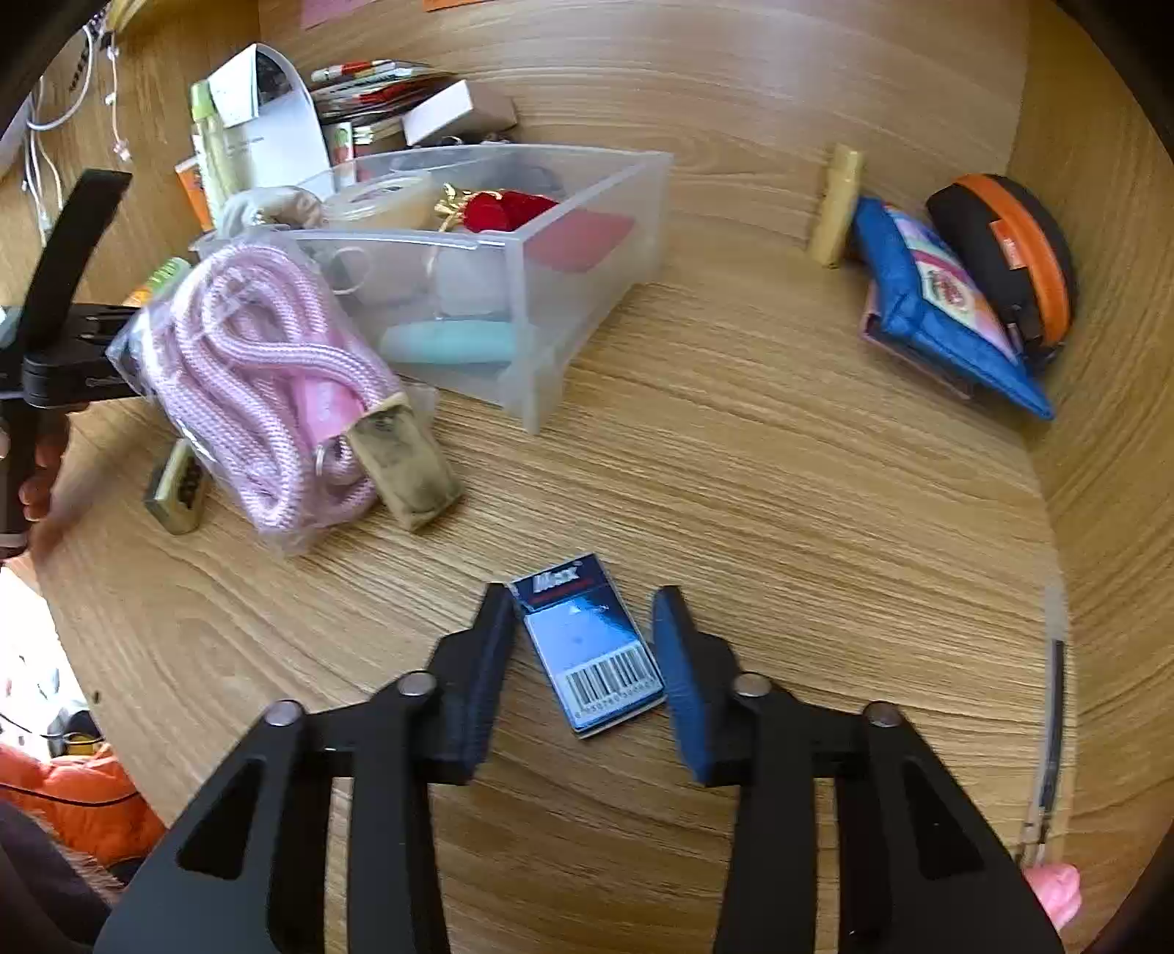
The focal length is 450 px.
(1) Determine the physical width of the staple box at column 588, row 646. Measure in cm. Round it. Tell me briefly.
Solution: It's about 3 centimeters across.
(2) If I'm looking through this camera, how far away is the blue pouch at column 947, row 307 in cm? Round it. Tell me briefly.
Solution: Maybe 16 centimeters.
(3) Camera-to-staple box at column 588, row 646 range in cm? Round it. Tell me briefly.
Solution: It's 12 centimeters away.
